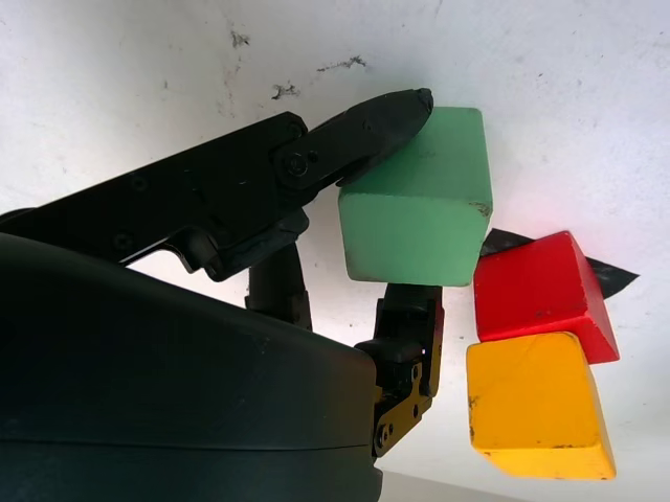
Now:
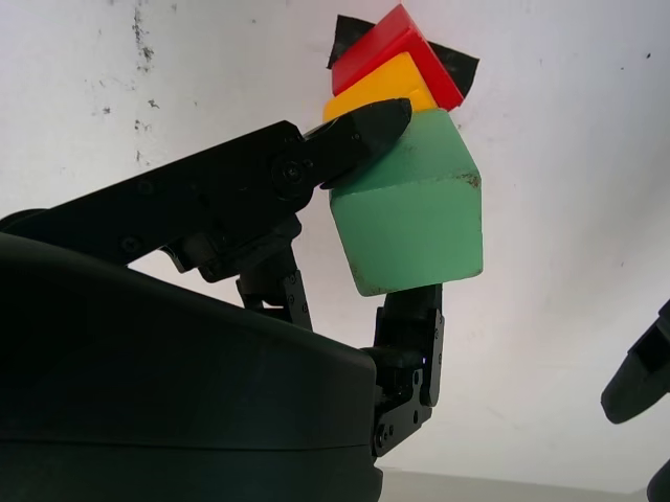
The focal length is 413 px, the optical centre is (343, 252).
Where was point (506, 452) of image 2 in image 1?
[539, 484]
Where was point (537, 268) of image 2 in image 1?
[628, 402]
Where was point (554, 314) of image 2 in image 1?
[631, 428]
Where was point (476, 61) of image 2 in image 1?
[635, 275]
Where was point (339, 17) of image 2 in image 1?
[493, 229]
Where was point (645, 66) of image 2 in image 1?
out of view
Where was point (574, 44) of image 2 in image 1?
out of view
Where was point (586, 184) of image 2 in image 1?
out of view
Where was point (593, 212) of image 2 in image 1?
out of view
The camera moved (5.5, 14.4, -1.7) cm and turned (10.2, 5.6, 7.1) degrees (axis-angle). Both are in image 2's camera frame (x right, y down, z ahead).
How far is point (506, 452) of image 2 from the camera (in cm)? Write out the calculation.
Match in image 1: (539, 484)
Lens distortion: small
Corrected for the turn = (539, 484) rotated by (-10.2, -5.6, -7.1) degrees = (545, 551)
Shift in y = 551 - 452 = 99 px
Pixels from centre = 551 - 252 = 299 px
Depth = (focal length * move down - pixels from centre * move ahead) / shift = (413 * 14.4 - 299 * (-1.7)) / 99 = (5947.2 - (-508.3)) / 99 = 6455.5 / 99 = 65.2 cm
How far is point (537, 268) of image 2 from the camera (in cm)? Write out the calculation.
Match in image 1: (628, 402)
Lens distortion: small
Corrected for the turn = (628, 402) rotated by (-10.2, -5.6, -7.1) degrees = (611, 443)
Shift in y = 443 - 268 = 175 px
Pixels from centre = 443 - 252 = 191 px
Depth = (focal length * move down - pixels from centre * move ahead) / shift = (413 * 14.4 - 191 * (-1.7)) / 175 = (5947.2 - (-324.7)) / 175 = 6271.9 / 175 = 35.8 cm
